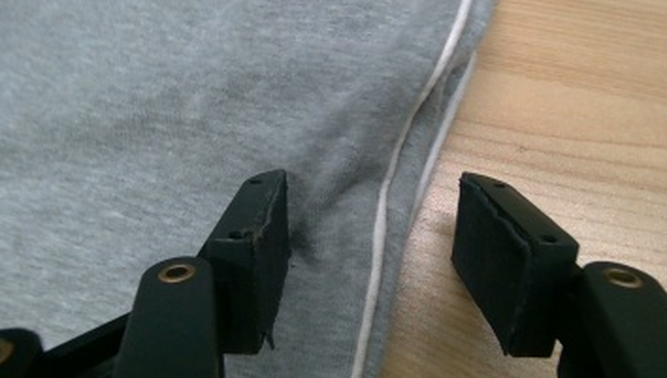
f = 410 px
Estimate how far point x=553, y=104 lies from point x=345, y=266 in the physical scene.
Approximately 84 millimetres.
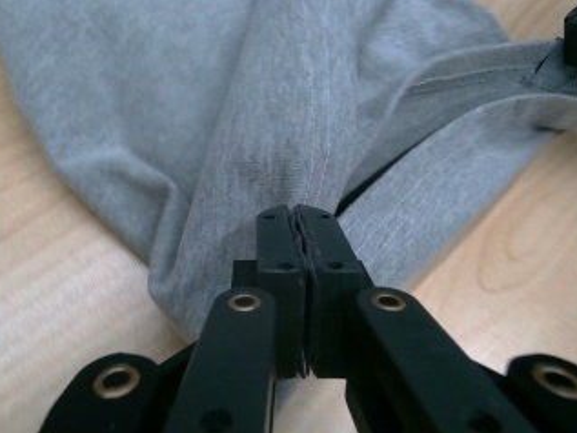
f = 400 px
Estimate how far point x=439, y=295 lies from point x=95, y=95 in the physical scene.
Approximately 151 millimetres.
